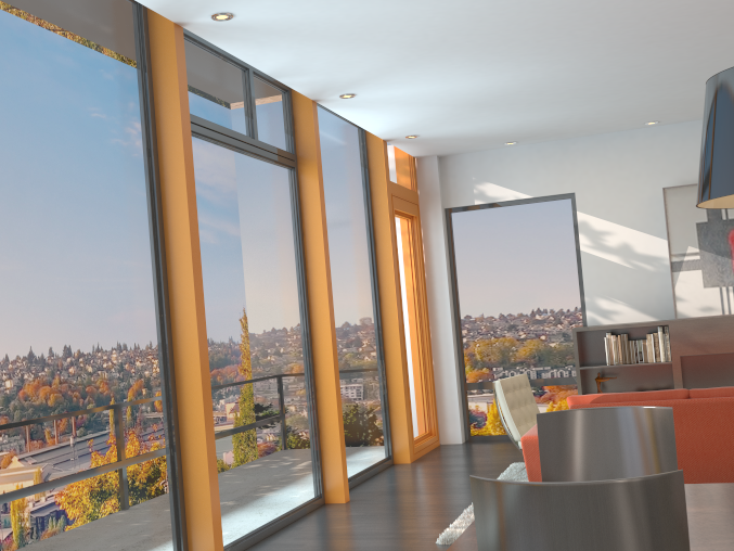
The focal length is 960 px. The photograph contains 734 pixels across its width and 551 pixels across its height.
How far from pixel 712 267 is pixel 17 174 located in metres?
7.27

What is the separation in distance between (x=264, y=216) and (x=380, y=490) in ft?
8.25

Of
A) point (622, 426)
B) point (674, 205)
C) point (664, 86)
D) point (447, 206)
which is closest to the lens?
point (622, 426)

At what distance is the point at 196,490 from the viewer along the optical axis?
209 inches

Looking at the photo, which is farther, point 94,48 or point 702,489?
point 94,48

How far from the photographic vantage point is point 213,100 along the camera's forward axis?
6.28 m

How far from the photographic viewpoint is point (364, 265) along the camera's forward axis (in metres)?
9.11

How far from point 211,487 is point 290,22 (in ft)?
8.90

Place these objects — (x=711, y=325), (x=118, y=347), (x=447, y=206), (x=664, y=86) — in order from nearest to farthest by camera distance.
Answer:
(x=118, y=347), (x=664, y=86), (x=711, y=325), (x=447, y=206)

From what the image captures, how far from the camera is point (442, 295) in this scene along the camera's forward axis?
414 inches

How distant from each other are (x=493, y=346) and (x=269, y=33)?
5614 mm

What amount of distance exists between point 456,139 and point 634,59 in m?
2.75

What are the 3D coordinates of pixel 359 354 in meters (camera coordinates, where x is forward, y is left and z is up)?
(8.69, 0.07, -0.71)

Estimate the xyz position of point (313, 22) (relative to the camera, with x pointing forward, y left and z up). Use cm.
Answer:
(567, 31, 149)

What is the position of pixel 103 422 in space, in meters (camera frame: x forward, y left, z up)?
(4.70, 1.31, -0.73)

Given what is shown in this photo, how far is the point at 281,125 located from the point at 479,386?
14.4 feet

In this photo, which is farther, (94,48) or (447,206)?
(447,206)

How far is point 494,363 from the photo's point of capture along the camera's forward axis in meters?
10.5

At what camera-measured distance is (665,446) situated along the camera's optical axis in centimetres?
344

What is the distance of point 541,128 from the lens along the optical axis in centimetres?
959

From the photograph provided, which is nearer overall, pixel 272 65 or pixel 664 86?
pixel 272 65

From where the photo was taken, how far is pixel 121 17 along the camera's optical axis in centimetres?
527

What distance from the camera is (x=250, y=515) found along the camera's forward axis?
6.21 meters
